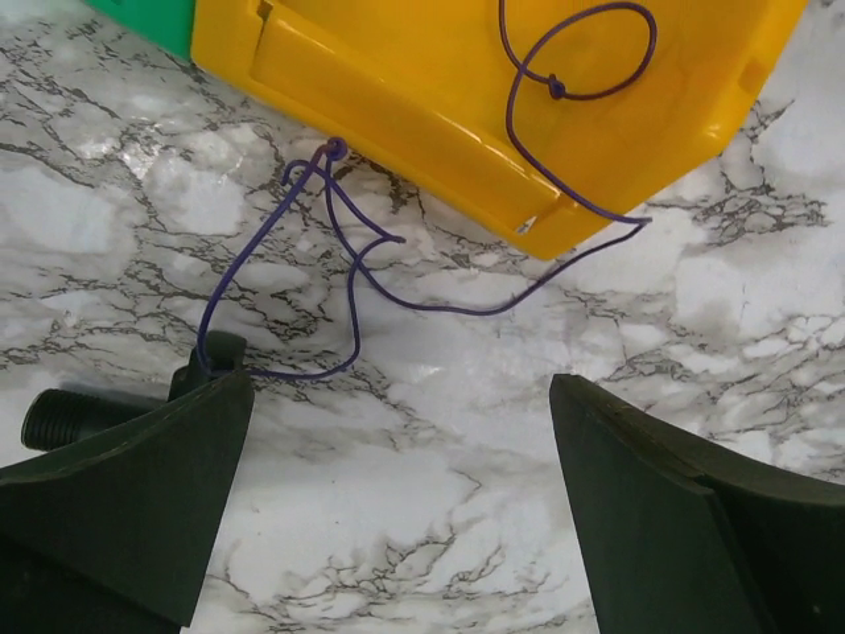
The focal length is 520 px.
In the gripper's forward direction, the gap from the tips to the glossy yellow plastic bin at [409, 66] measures 3.8 inches.
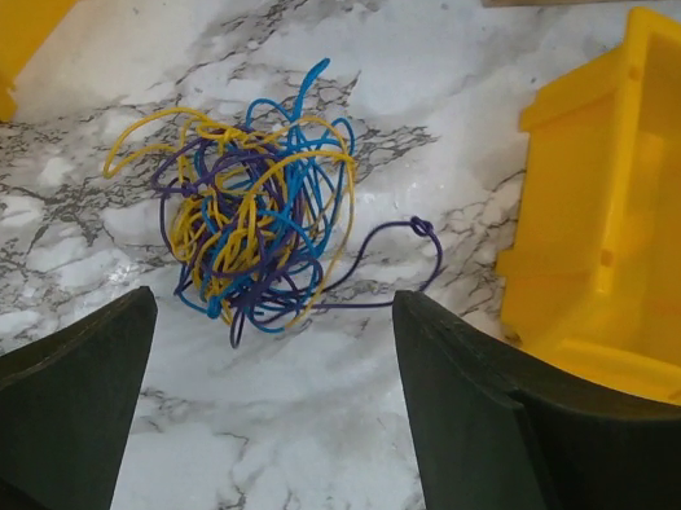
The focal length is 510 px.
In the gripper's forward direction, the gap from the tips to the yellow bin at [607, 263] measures 2.0 inches.
